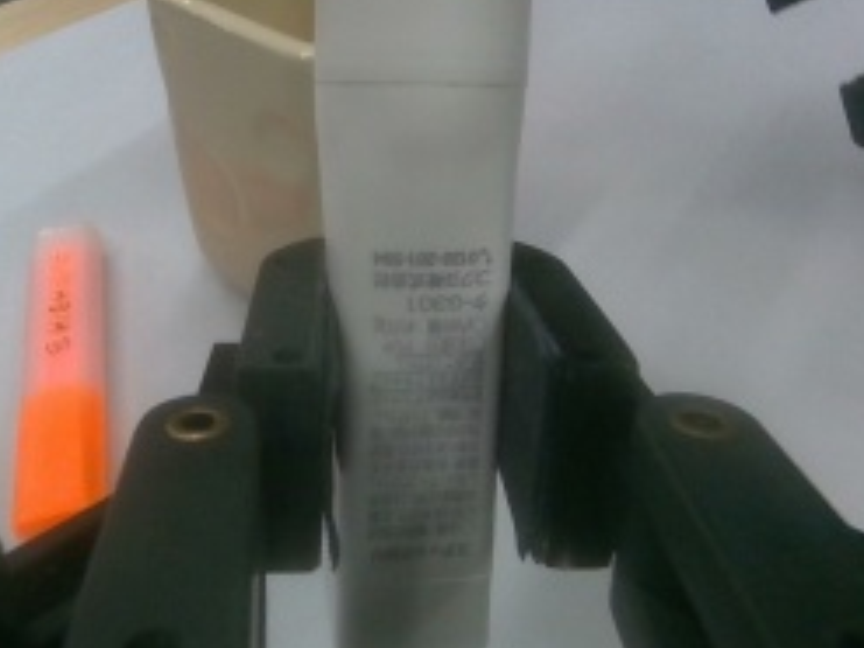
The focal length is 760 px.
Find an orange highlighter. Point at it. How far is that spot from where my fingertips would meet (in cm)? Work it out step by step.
Where the fingertips would meet: at (398, 306), depth ≈ 11.4 cm
Orange highlighter: at (61, 481), depth ≈ 20.2 cm
Forward = object depth − fingertip depth = 20.2 − 11.4 = 8.8 cm
Right of the fingertips ≈ -8.2 cm
Down from the fingertips ≈ 5.2 cm
Distance = √(forward² + right² + down²) = √(8.8² + (-8.2)² + 5.2²) = 13.1 cm
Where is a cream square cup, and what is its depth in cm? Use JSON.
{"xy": [264, 145], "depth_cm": 20.0}
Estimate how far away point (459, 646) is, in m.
0.10
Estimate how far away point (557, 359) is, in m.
0.08
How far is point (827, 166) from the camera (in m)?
0.32
